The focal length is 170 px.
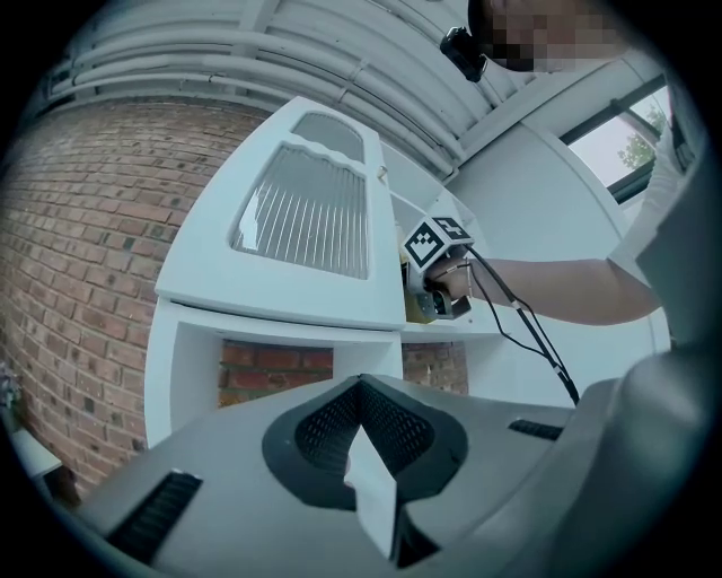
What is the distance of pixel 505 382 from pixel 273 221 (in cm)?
96.7

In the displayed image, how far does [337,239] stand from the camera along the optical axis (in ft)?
0.774

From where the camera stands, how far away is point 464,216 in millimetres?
798

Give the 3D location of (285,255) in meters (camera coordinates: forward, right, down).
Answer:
(0.189, -0.089, -0.040)

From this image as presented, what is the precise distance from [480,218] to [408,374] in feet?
4.023

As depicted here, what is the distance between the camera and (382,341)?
0.227m

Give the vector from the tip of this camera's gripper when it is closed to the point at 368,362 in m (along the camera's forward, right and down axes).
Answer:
(0.168, 0.003, 0.072)

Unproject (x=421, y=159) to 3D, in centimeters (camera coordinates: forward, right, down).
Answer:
(109.5, 46.3, -101.0)

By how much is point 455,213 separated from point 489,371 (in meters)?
0.726

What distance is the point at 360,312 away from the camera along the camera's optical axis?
0.208 meters

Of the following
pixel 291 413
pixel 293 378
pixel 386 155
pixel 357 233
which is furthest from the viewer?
pixel 386 155

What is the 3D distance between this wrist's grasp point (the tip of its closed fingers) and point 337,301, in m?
0.102

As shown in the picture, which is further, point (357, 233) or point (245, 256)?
point (357, 233)

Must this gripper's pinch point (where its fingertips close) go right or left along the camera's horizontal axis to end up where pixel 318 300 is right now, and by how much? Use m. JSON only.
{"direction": "left", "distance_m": 0.056}

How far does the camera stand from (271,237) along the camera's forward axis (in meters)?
0.187

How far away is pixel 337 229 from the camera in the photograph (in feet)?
0.794

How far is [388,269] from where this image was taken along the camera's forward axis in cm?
25.9

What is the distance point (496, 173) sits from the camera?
97.5cm

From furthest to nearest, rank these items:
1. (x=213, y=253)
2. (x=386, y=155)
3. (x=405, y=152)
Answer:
1. (x=405, y=152)
2. (x=386, y=155)
3. (x=213, y=253)

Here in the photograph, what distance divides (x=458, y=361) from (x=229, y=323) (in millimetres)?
1007

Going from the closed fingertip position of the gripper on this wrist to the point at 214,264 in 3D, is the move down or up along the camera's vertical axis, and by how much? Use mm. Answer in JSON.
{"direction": "up", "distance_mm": 78}

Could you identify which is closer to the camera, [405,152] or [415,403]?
[415,403]

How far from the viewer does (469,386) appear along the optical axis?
27.04 inches

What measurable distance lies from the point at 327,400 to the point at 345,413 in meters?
0.021

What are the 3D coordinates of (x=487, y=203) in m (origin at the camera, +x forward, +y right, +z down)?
(1.043, 0.962, -0.656)

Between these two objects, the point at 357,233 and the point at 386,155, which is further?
the point at 386,155

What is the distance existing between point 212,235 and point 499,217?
148.1cm
